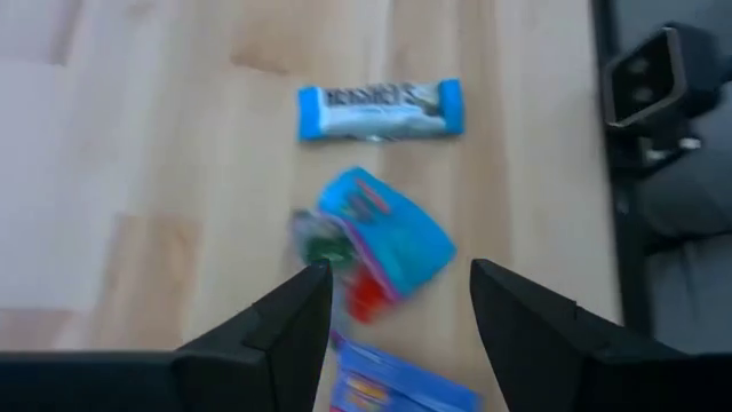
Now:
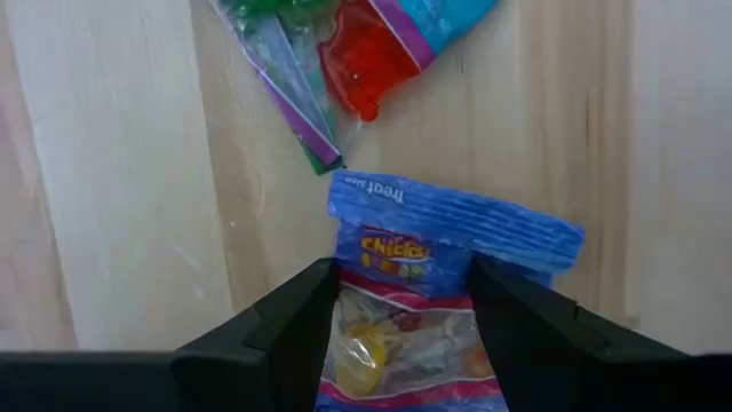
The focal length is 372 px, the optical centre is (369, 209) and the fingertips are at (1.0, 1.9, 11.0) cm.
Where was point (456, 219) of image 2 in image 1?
[405, 377]
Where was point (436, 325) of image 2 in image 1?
out of view
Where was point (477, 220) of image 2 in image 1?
[417, 381]
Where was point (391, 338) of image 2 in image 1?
out of view
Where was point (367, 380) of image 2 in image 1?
out of view
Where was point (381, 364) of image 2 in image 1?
out of view
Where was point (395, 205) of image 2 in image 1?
[373, 364]
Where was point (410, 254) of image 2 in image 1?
[375, 396]
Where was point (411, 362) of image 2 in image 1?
out of view
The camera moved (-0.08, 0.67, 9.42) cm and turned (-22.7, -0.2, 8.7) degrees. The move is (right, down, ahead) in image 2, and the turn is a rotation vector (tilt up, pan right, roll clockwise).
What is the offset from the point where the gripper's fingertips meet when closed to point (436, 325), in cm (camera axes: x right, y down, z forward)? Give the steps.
In image 1: out of view, so can't triangulate
Depth ≈ 10.4 cm
Right of the camera = (x − centre x) × depth ÷ focal length = (436 − 369) × 10.4 ÷ 372 = 1.9 cm
Down from the camera = (y − centre y) × depth ÷ focal length = (325 − 209) × 10.4 ÷ 372 = 3.2 cm
From the fingertips = (right, down, depth) − fingertips = (1.9, 3.2, 10.4) − (1.0, 1.9, 11.0) = (0.9, 1.3, -0.6) cm
Between the fingers? maybe
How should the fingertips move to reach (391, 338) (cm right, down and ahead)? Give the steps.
In image 1: out of view, so can't triangulate
Depth ≈ 10.5 cm
Right of the camera = (x − centre x) × depth ÷ focal length = (391 − 369) × 10.5 ÷ 372 = 0.6 cm
Down from the camera = (y − centre y) × depth ÷ focal length = (338 − 209) × 10.5 ÷ 372 = 3.6 cm
From the fingertips = (right, down, depth) − fingertips = (0.6, 3.6, 10.5) − (1.0, 1.9, 11.0) = (-0.4, 1.7, -0.5) cm
Between the fingers? maybe
